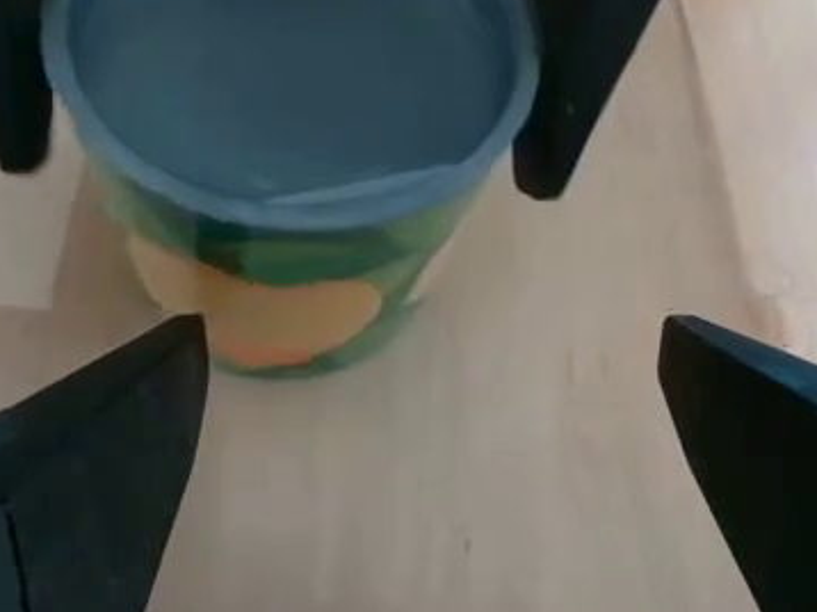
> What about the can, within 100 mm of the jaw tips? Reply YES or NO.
YES
